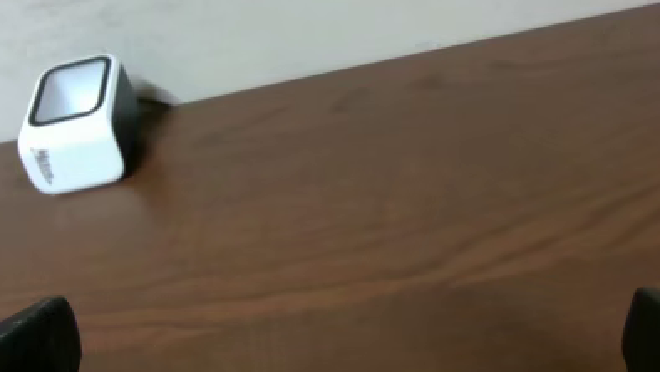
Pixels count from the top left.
Estimate, in the real 3D scene, the distance from point x=603, y=275 to point x=588, y=170. Reply in plain English.
I get 10.3 cm.
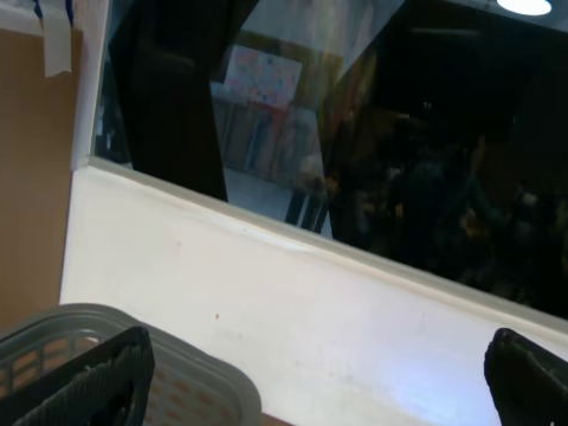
Estimate, in the real 3D scene, the distance from point x=131, y=387 to point x=436, y=331. Reply in plain English.
I get 64.5 cm.
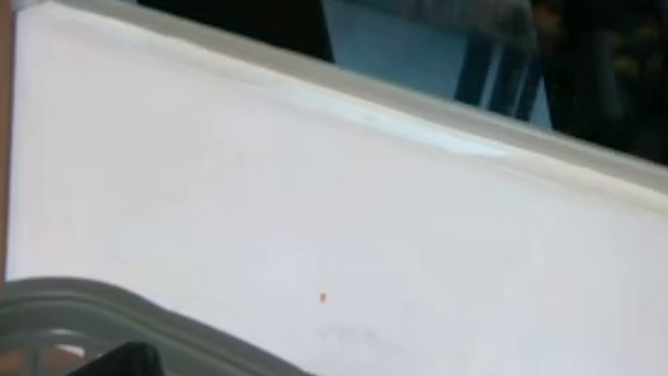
Estimate, in the real 3D scene, the distance from point x=632, y=212 to point x=618, y=127. Reply in plain English.
I get 7.5 cm.
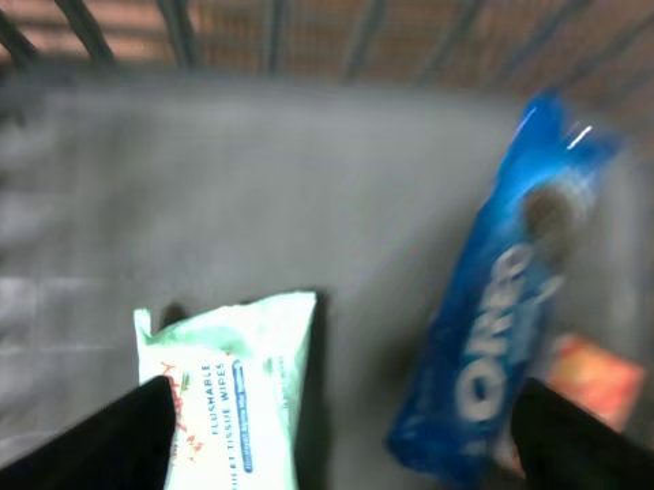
Estimate, in the real 3D scene, the distance from point x=40, y=83 to point x=446, y=53. Reply in plain English.
I get 18.4 cm.
